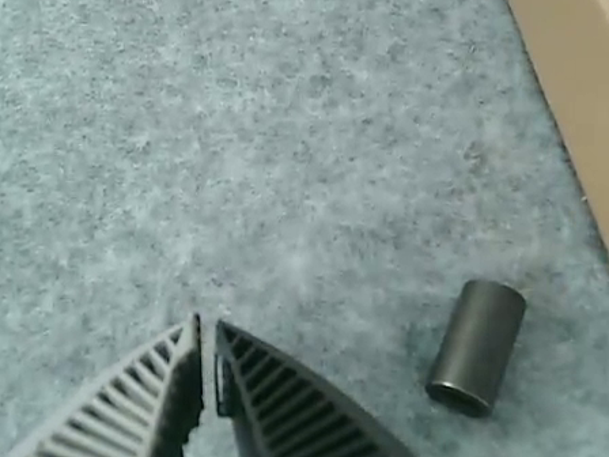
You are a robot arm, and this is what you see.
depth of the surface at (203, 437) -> roughly 6.5 in
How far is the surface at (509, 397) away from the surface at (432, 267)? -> roughly 1.7 in
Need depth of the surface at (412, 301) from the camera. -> roughly 7.5 in
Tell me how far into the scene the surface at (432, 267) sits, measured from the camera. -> roughly 7.7 in
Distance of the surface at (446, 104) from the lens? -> roughly 9.0 in
